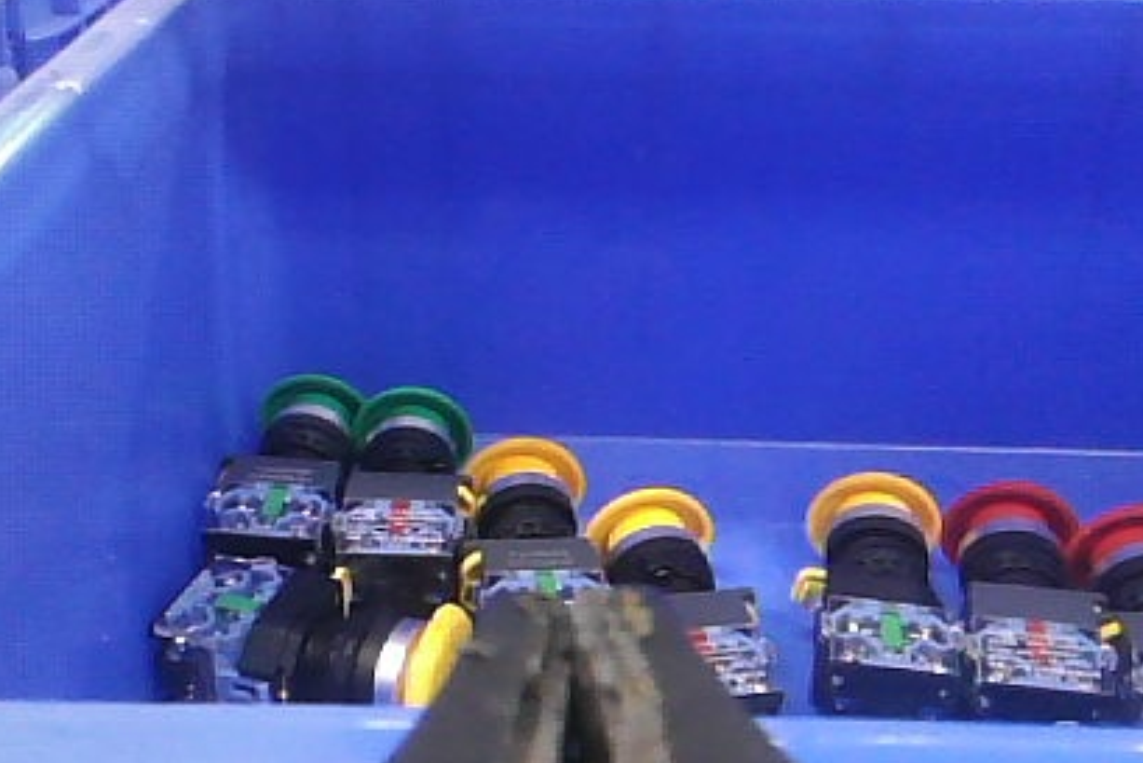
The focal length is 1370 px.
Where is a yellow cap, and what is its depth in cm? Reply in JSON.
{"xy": [655, 507], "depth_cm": 40.0}
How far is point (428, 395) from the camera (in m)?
0.428
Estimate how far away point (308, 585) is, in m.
0.360
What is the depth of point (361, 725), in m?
0.140
